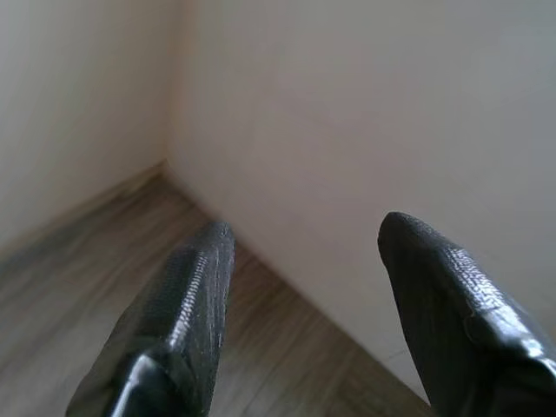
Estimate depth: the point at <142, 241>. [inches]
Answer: 34.8
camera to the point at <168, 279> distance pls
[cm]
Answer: 6.7
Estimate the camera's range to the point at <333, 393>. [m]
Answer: 0.841
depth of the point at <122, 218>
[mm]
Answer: 904
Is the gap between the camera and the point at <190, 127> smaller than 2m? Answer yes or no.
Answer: Yes
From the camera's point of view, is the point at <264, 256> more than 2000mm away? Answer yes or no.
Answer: No
